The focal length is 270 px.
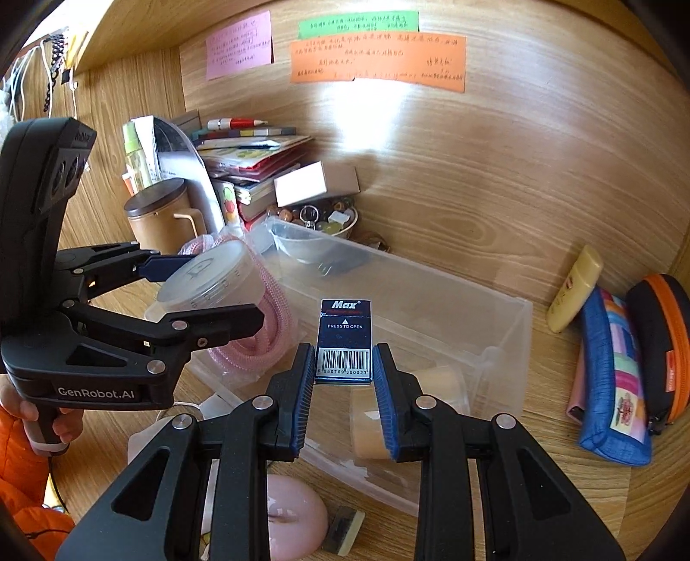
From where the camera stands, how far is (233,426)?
6.3 cm

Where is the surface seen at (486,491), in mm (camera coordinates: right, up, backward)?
(41, -58, -50)

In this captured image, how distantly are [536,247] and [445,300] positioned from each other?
15.0 cm

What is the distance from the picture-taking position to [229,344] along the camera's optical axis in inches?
7.37

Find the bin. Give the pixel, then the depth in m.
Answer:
(508, 329), 0.183 m

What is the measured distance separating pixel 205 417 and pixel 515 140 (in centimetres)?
36.8

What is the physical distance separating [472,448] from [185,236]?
34.2 centimetres

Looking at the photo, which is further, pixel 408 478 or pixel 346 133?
pixel 346 133

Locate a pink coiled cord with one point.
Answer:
(262,336)

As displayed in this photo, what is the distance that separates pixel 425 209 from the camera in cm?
28.9

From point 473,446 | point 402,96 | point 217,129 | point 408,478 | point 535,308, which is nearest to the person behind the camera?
point 473,446

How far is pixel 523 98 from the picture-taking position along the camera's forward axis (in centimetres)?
15.7

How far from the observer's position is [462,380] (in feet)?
0.43

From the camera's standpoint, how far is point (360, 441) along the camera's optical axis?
0.13 meters

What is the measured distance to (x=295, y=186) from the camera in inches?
10.71

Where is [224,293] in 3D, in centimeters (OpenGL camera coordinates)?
(-5.9, -0.3, -12.6)

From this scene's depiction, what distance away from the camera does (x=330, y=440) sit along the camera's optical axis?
17.3cm

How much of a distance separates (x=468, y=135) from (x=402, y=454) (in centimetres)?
27.2

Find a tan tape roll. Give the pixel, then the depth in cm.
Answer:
(431,379), 13.9 cm

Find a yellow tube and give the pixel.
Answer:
(574, 288)

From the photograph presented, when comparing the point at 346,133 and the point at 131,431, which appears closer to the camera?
the point at 131,431
